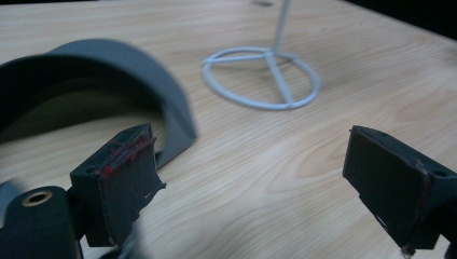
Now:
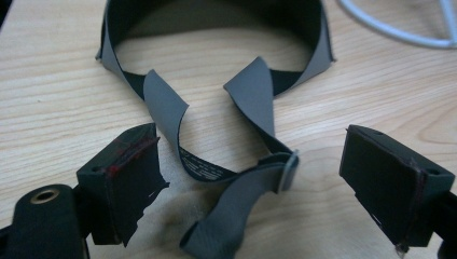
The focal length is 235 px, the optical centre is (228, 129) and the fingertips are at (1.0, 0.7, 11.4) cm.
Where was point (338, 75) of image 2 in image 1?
[202, 147]
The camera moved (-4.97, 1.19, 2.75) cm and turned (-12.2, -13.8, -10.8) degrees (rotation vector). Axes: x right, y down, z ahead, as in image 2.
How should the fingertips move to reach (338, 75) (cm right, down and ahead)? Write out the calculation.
Same point in image 1: (202, 147)
Lens distortion: small
With the camera's turn undone = (202, 147) rotated by (12.2, 13.8, 10.8) degrees = (261, 97)
Disparity in x = 261 - 338 = -77 px
Pixels from centre = 261 - 228 = 33 px
Depth = (focal length * move right - pixels from centre * move ahead) / disparity = (235 * (-4.97) - 33 * 2.75) / (-77) = (-1167.95 - 90.75) / (-77) = -1258.7 / (-77) = 16.3 cm
Right of the camera ~ 7.8 cm
Down from the camera ~ -3.9 cm
From the fingertips = (right, down, depth) - fingertips = (7.8, -3.9, 16.3) - (1.0, 0.7, 11.4) = (6.8, -4.6, 4.9) cm
Would the fingertips close on that exact spot? no
